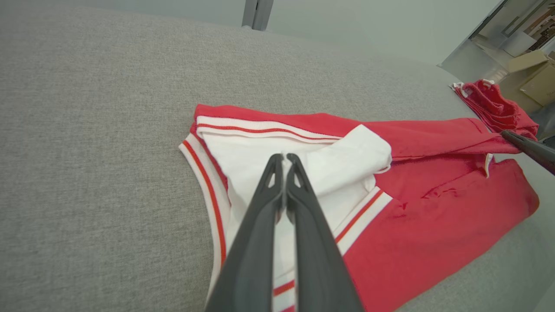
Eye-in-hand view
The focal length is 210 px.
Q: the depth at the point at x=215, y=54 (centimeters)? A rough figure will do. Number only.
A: 26
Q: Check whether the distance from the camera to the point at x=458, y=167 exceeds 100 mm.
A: yes
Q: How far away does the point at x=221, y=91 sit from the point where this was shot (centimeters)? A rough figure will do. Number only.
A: 22
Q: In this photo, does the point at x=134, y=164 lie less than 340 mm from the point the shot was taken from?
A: yes
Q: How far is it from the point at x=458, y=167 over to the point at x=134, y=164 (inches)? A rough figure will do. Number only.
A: 14
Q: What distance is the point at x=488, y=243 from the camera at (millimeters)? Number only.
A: 220
